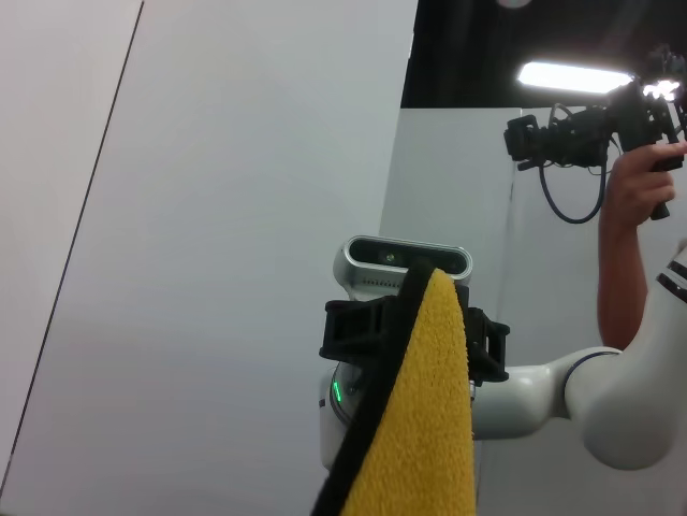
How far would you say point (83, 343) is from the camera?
32.86 inches

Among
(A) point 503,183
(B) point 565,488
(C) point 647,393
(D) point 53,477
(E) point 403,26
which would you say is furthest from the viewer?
(A) point 503,183

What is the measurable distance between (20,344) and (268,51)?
0.52 m

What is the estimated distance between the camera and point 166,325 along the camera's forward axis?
2.791 feet

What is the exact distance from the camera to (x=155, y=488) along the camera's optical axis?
79.7 cm

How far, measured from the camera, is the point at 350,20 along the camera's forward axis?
3.236 ft

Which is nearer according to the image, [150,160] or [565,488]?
[150,160]

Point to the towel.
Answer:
[420, 429]

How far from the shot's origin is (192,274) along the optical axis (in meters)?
0.87

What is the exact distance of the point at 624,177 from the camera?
2.378 feet

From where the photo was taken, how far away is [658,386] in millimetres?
537

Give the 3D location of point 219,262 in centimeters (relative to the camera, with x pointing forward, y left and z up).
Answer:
(87.8, 15.7, -0.2)

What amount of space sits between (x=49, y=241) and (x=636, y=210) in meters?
0.69

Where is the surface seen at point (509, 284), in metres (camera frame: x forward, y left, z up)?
(1.377, -0.363, -0.049)

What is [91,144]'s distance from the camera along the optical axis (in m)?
0.89

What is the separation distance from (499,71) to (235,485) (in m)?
3.40

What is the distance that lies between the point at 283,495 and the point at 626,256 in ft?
1.61

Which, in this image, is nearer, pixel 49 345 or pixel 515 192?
pixel 49 345
